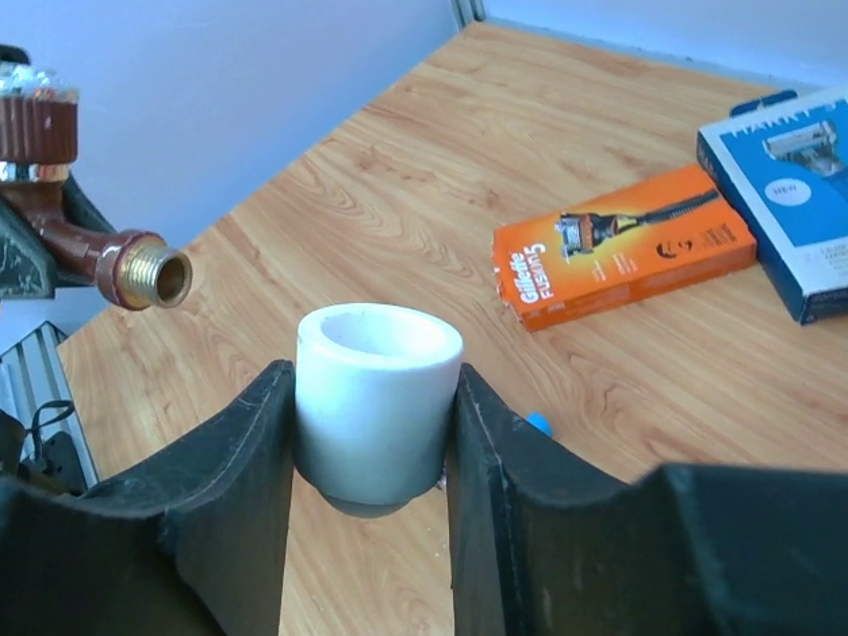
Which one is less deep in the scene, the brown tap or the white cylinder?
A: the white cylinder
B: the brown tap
A: the white cylinder
